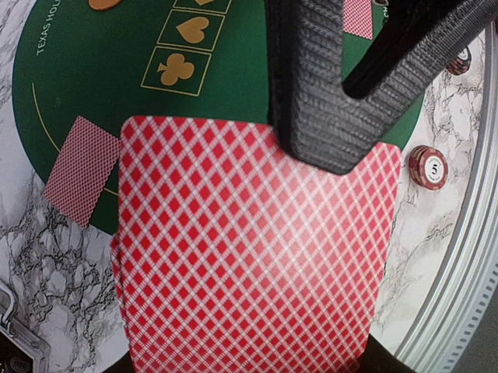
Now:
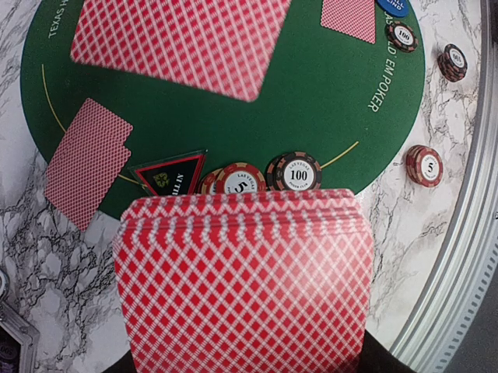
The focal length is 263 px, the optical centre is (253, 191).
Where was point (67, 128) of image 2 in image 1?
[61, 147]
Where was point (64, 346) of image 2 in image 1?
[74, 358]
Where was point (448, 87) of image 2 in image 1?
[452, 81]
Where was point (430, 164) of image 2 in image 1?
[434, 166]
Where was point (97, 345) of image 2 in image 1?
[106, 357]
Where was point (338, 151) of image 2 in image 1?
hidden
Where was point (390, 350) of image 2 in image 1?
[395, 354]
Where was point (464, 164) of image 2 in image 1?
[471, 162]
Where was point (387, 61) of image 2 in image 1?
hidden
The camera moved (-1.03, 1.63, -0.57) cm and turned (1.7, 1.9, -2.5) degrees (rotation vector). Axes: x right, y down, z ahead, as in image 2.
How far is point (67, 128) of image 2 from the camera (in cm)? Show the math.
Same point in image 1: (61, 147)
Lens distortion: too large to triangulate
Estimated depth ≈ 20.4 cm
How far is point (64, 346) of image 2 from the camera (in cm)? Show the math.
Same point in image 1: (74, 358)
Lens distortion: too large to triangulate
Estimated depth ≈ 20.1 cm
